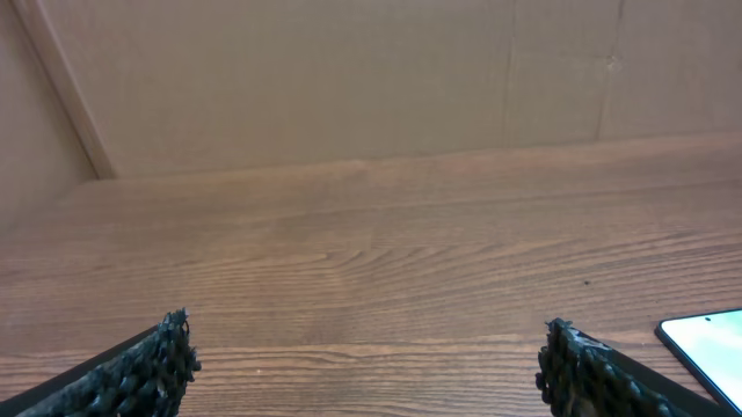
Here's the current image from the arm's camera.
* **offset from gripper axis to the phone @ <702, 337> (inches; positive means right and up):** (9.2, -4.9)
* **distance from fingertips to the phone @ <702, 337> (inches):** 11.5
